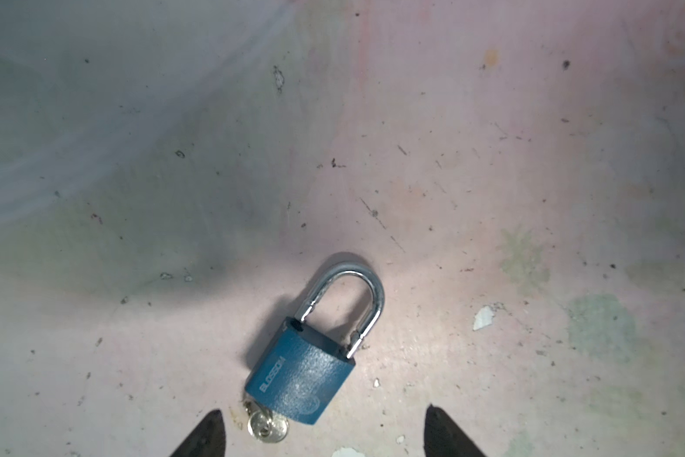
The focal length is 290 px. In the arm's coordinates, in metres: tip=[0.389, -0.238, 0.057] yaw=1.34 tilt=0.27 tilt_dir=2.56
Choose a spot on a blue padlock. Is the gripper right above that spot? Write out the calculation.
Blue padlock: at (300, 383)
Going straight down, the gripper lands at: (313, 362)
Error right in the picture ≈ -0.005 m
Error up in the picture ≈ -0.009 m
Picture right, in the arm's axes = (cos(yaw), sin(yaw)) = (cos(1.34), sin(1.34)) = (0.229, 0.973)
Picture up, in the arm's axes = (-sin(yaw), cos(yaw)) = (-0.973, 0.229)
Move = error right × picture right + error up × picture up = -0.005 × (0.229, 0.973) + (-0.009) × (-0.973, 0.229) = (0.008, -0.007) m
Target = tip + move = (0.389, -0.238) + (0.008, -0.007) = (0.397, -0.245) m
Distance to move = √(0.008² + (-0.007)²) = 0.011 m
Lined up (within 0.02 m)? 0.011 < 0.02, so yes
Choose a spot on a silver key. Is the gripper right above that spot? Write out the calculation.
Silver key: at (267, 427)
Going straight down, the gripper lands at: (313, 362)
Error right in the picture ≈ -0.022 m
Error up in the picture ≈ -0.042 m
Picture right, in the arm's axes = (cos(yaw), sin(yaw)) = (cos(1.34), sin(1.34)) = (0.229, 0.973)
Picture up, in the arm's axes = (-sin(yaw), cos(yaw)) = (-0.973, 0.229)
Move = error right × picture right + error up × picture up = -0.022 × (0.229, 0.973) + (-0.042) × (-0.973, 0.229) = (0.036, -0.031) m
Target = tip + move = (0.389, -0.238) + (0.036, -0.031) = (0.425, -0.269) m
Distance to move = √(0.036² + (-0.031)²) = 0.048 m
Lined up (within 0.02 m)? 0.048 ≥ 0.02, so no
